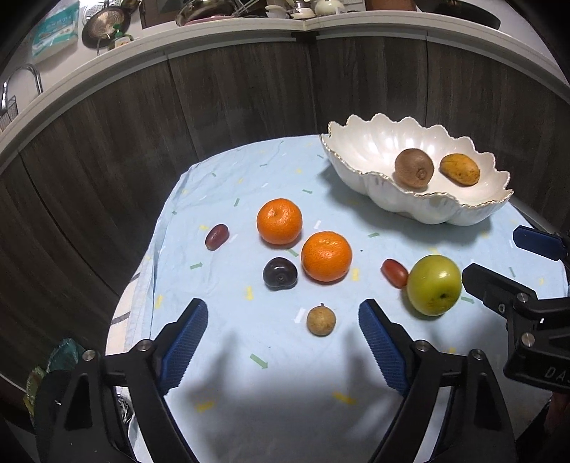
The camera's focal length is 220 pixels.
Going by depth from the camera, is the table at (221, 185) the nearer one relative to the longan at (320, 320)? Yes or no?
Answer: No.
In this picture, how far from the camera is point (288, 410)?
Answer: 11.7 centimeters.
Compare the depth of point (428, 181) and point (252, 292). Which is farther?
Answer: Point (428, 181).
